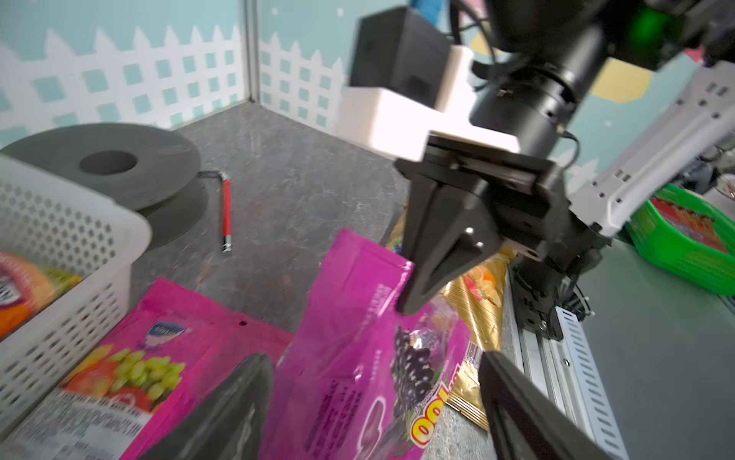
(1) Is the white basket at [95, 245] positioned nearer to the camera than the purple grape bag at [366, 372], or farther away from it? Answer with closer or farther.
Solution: farther
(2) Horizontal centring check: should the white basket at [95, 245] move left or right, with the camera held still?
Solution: right
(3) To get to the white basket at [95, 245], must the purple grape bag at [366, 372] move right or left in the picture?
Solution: left
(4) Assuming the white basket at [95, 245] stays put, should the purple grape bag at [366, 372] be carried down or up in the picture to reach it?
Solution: up
